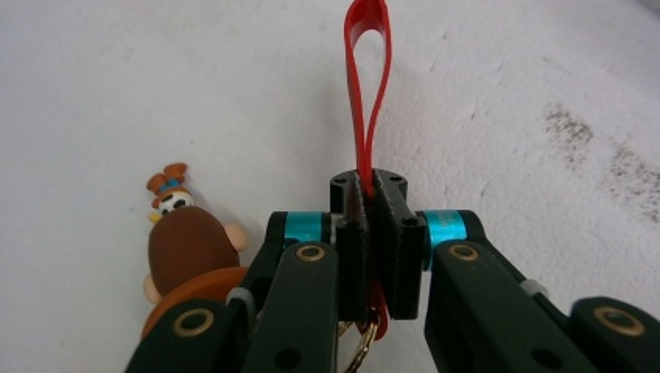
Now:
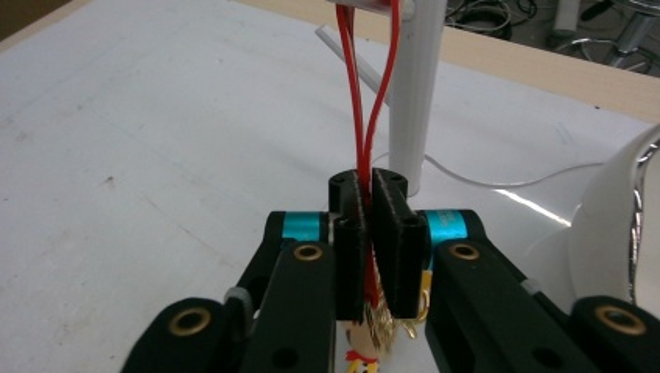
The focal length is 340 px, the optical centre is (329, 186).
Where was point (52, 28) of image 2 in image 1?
out of view
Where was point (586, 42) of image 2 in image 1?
out of view
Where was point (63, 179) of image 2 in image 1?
out of view
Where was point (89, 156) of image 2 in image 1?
out of view
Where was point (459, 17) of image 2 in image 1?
out of view
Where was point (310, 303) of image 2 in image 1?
on the gripper
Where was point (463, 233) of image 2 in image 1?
on the gripper
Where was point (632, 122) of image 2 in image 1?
out of view
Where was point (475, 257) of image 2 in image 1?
on the gripper
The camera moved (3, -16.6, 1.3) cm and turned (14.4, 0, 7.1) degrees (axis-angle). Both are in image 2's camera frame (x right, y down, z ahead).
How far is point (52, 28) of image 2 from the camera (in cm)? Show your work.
In image 1: out of view, so can't triangulate
Depth ≈ 43.0 cm
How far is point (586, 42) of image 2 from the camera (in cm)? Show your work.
In image 1: out of view, so can't triangulate
Depth ≈ 100.7 cm
